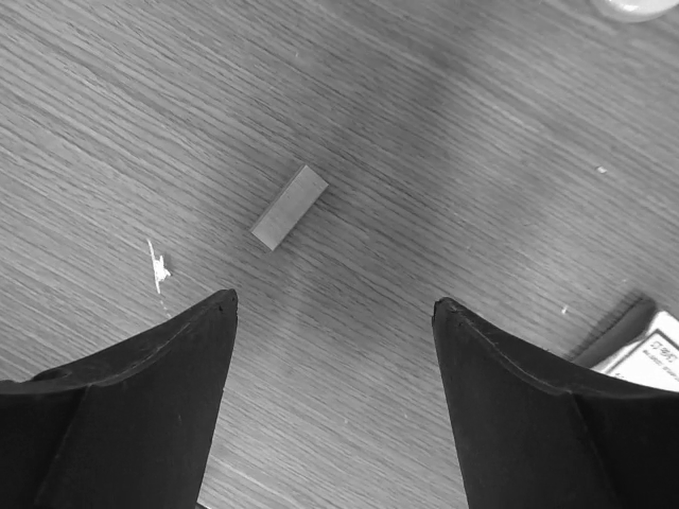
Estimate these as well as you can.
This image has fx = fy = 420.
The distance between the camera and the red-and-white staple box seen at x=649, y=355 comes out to 150 millimeters.
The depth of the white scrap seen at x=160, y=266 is 177 millimeters.
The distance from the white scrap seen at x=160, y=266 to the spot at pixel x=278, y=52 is 99 millimeters.
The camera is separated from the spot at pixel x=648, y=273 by 155 millimeters.
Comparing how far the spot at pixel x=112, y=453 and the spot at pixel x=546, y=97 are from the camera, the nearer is the spot at pixel x=112, y=453.
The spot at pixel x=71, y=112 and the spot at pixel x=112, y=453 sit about 149 millimeters from each other.
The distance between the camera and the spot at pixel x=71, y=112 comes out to 166 millimeters.
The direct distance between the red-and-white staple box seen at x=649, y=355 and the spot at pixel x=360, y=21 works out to 160 millimeters.
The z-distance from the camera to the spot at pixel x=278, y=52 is 152 millimeters.
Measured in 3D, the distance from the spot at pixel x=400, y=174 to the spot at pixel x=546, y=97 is 57 millimeters.
